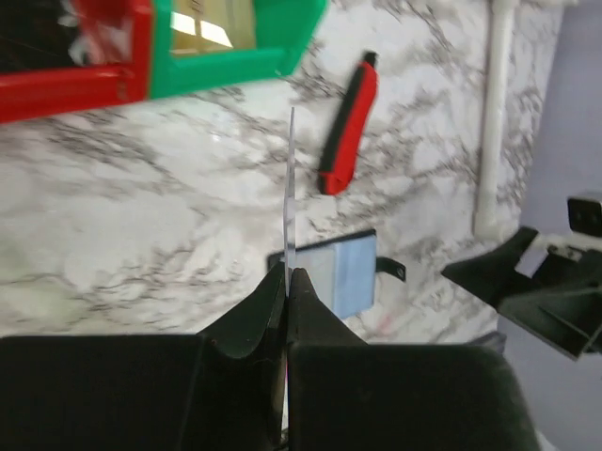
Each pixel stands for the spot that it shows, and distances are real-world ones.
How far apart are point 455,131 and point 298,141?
11.49 inches

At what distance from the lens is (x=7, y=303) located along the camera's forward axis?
0.232 metres

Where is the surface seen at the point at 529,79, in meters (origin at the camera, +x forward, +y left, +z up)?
(0.658, -0.407, 0.272)

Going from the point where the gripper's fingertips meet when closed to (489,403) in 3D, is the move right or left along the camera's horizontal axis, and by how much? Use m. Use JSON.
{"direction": "right", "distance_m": 0.021}

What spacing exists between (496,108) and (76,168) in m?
0.559

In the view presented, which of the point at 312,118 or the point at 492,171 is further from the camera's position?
the point at 492,171

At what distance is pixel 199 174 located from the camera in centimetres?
29.7

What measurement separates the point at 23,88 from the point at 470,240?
2.069 ft

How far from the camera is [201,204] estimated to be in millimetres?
304

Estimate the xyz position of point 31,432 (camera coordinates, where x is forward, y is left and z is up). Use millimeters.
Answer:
(28, 21, -16)

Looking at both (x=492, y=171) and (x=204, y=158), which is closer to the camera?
(x=204, y=158)

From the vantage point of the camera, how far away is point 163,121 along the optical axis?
0.888ft

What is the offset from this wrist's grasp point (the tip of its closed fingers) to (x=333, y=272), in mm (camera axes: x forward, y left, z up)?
(262, -40, -28)

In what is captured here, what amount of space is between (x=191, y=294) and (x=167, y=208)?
7.8 centimetres

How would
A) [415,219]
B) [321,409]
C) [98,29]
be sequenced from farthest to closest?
[415,219]
[98,29]
[321,409]

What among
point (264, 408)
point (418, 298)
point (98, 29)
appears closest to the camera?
point (264, 408)

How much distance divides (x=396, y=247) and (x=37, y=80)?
416 millimetres

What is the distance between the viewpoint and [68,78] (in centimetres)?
19.1

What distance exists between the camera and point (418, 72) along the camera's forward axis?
0.450 metres

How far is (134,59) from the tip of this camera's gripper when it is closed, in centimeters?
15.1

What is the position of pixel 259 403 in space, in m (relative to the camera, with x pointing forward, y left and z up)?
(0.060, 0.007, -0.029)

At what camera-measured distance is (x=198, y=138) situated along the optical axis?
290 millimetres

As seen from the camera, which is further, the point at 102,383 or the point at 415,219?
the point at 415,219

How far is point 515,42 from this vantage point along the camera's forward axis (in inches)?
23.52

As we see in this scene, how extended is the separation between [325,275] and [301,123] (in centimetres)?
16.2

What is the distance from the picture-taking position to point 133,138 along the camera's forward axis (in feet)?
0.852

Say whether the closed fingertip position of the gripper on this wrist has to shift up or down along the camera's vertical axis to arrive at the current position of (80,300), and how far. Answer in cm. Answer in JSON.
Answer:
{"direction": "down", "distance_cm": 3.1}
